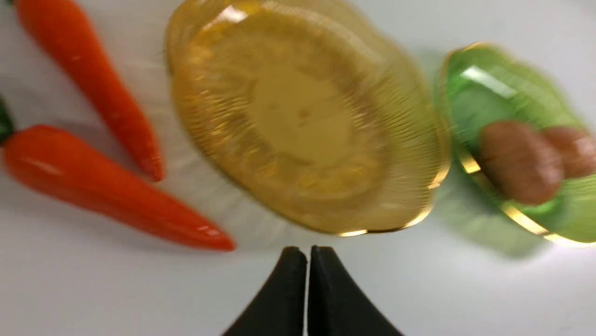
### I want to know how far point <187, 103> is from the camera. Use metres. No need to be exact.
About 0.29m.

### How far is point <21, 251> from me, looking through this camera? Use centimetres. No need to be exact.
Around 25cm.

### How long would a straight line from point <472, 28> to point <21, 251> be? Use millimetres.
I'd say 399mm.

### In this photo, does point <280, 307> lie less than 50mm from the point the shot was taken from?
No.

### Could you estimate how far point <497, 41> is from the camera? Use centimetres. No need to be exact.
40cm or so.

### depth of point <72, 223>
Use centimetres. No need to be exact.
About 26cm.

